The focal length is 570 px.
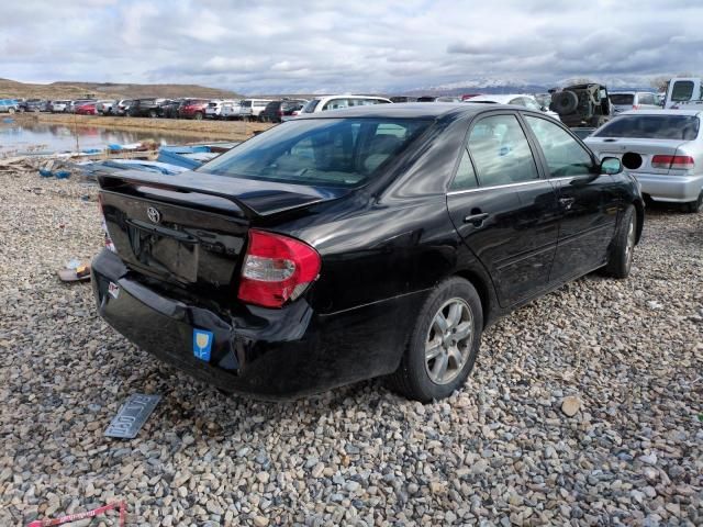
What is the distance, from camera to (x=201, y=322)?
2551 mm

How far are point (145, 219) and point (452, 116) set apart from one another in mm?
1803

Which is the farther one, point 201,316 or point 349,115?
point 349,115

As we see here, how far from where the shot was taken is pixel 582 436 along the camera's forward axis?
293cm

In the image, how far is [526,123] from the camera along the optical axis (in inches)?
154

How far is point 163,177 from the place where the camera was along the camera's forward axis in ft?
9.69

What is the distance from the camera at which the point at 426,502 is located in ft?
8.18

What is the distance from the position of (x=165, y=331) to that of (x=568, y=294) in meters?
3.52

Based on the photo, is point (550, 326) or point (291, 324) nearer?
point (291, 324)

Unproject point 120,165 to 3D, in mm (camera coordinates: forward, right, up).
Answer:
(10297, -4188, 1781)

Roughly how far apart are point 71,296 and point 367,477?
3.28 m

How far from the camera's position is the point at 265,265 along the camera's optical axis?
7.87 ft

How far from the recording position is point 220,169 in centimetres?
343

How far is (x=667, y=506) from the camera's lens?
7.96 feet

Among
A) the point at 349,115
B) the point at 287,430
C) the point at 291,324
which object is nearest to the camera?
the point at 291,324

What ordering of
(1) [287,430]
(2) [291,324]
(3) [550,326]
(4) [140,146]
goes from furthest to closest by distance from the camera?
(4) [140,146] → (3) [550,326] → (1) [287,430] → (2) [291,324]

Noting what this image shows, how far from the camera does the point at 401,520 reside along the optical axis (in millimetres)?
2389

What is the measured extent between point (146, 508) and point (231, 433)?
0.59 m

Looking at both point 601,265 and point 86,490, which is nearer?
point 86,490

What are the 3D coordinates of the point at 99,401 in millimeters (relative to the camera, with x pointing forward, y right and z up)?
(3219, -1427, -780)

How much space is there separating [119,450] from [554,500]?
6.75 feet

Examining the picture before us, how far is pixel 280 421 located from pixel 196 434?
44 centimetres

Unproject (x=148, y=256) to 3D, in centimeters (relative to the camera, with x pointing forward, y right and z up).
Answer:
(288, -103, 4)
